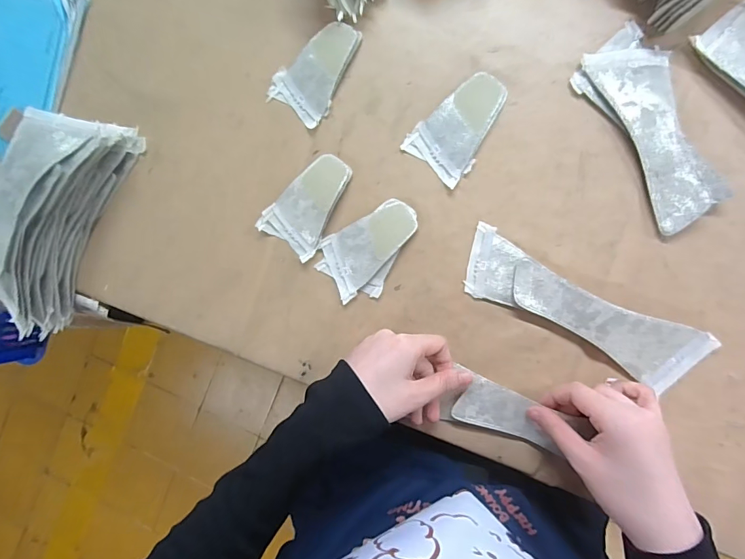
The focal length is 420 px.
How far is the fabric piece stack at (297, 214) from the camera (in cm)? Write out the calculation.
Endpoints: (341, 159), (281, 239)
Actual size ~ 9.5 cm
Size in the image = sqrt((341 - 281)**2 + (239 - 159)**2) = 100 px
Distance = focal length * actual size / size in the image = 420 * 9.5 / 100 = 39.9 cm
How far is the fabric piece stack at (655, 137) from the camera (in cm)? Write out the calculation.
Endpoints: (606, 41), (708, 212)
Actual size ~ 16.8 cm
Size in the image = sqrt((708 - 606)**2 + (212 - 41)**2) = 199 px
Distance = focal length * actual size / size in the image = 420 * 16.8 / 199 = 35.5 cm
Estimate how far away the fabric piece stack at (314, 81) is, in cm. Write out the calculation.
Endpoints: (352, 27), (293, 110)
Actual size ~ 9.9 cm
Size in the image = sqrt((352 - 293)**2 + (110 - 27)**2) = 102 px
Distance = focal length * actual size / size in the image = 420 * 9.9 / 102 = 40.8 cm
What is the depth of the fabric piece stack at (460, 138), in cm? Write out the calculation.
Endpoints: (500, 81), (428, 164)
Actual size ~ 10.0 cm
Size in the image = sqrt((500 - 428)**2 + (164 - 81)**2) = 110 px
Distance = focal length * actual size / size in the image = 420 * 10.0 / 110 = 38.2 cm
